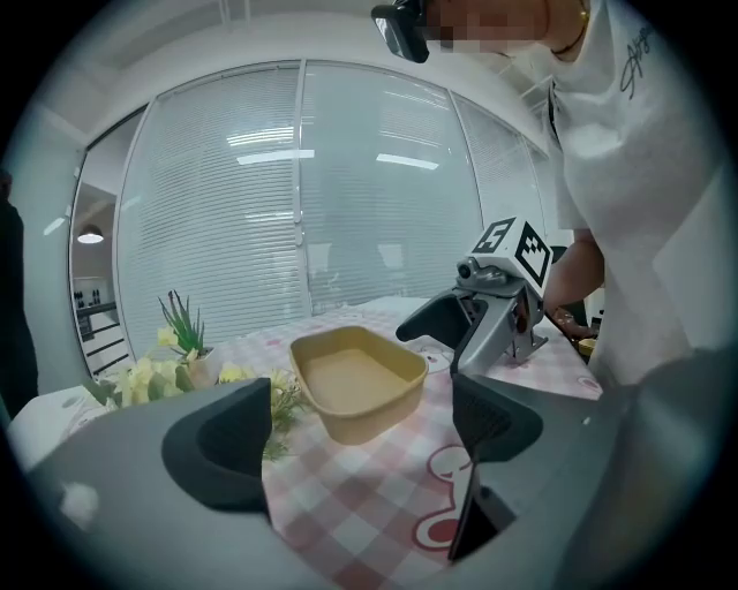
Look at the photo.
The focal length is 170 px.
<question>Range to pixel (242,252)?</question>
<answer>64.5 centimeters</answer>
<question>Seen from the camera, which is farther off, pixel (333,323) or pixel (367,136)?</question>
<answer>Pixel (367,136)</answer>
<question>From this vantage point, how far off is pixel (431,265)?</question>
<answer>90.9 centimeters</answer>
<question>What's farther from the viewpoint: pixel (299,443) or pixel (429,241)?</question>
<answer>Pixel (429,241)</answer>
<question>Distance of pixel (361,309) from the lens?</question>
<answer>60.6 centimeters</answer>
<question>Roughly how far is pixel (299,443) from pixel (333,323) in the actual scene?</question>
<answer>35.4 centimeters</answer>
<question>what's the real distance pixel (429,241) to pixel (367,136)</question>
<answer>66.4 centimeters</answer>
